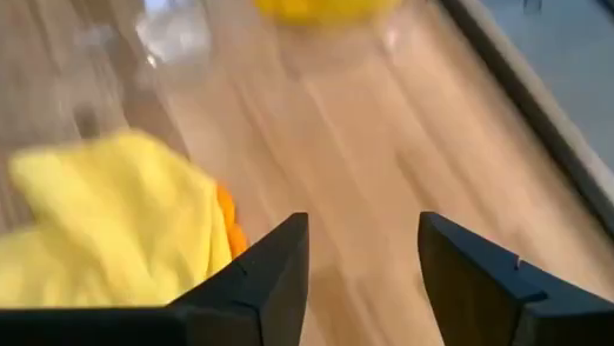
Would the point at (474, 104) be more than 50 cm from the camera in this shot? (yes/no)

no

How far from the point at (17, 257) is the point at (231, 134), in centimetres? Digits only.

19.2

Which of the point at (17, 257) and the point at (214, 152) is at the front, depth-wise?

point at (17, 257)

